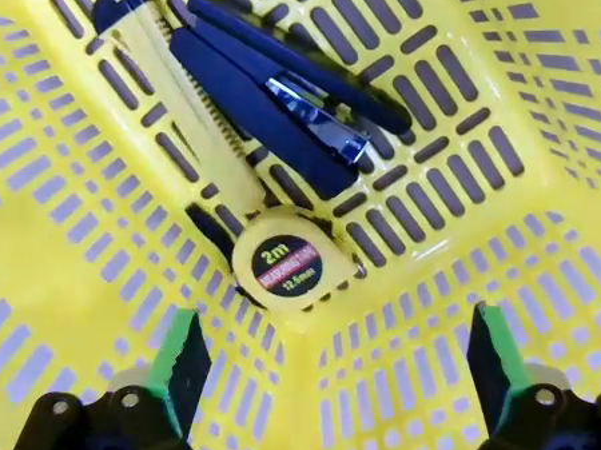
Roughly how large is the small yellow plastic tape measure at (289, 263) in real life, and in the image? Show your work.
Real span ≈ 5.7 cm
Edge pixels: (251, 222), (320, 296)
Apparent span = sqrt((320 - 251)^2 + (296 - 222)^2) = 101 px
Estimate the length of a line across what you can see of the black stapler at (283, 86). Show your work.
Real span ≈ 11.4 cm
Edge pixels: (189, 8), (362, 152)
Apparent span = sqrt((362 - 189)^2 + (152 - 8)^2) = 225 px
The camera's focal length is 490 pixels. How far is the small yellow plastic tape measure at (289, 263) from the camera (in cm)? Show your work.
Distance = focal length * real span / apparent span = 490 * 5.7 / 101 = 27.7 cm
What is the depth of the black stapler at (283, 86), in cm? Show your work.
Distance = focal length * real span / apparent span = 490 * 11.4 / 225 = 24.8 cm
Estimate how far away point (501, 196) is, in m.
0.266
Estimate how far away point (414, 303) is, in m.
0.258
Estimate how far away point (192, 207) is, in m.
0.272
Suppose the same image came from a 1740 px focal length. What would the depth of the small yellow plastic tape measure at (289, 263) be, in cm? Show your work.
Distance = focal length * real span / apparent span = 1740 * 5.7 / 101 = 98.2 cm
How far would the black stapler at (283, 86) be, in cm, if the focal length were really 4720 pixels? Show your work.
Distance = focal length * real span / apparent span = 4720 * 11.4 / 225 = 239.1 cm
